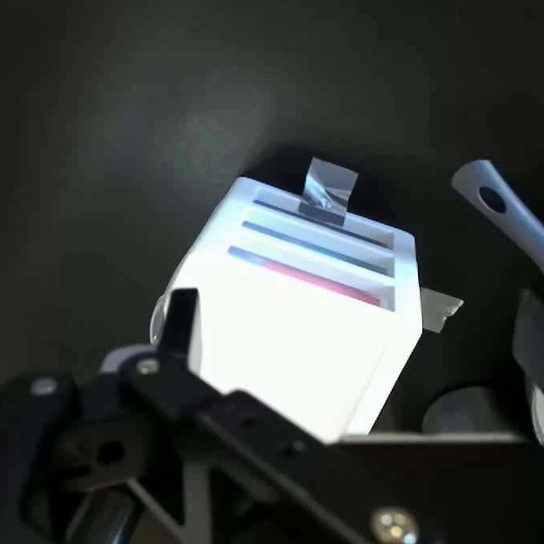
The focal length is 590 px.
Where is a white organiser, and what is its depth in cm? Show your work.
Pixel: (305, 283)
Opposite edges: (189, 251), (408, 357)
Size in the image = sqrt((408 - 189)**2 + (357 - 251)**2) = 243 px
Actual size ~ 19.2 cm
Depth = focal length * actual size / size in the image = 590 * 19.2 / 243 = 46.6 cm
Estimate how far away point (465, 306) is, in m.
0.62
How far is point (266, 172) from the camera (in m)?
0.60
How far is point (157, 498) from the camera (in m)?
0.11
